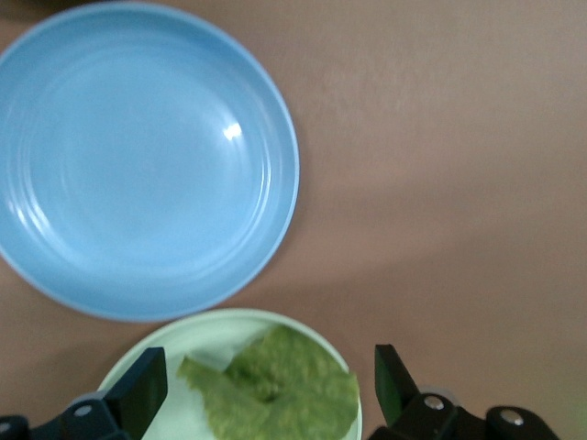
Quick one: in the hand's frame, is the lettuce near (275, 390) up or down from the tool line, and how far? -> down: 0.08 m
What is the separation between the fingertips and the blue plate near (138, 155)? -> 0.16 m
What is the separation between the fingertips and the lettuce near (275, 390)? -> 0.13 m
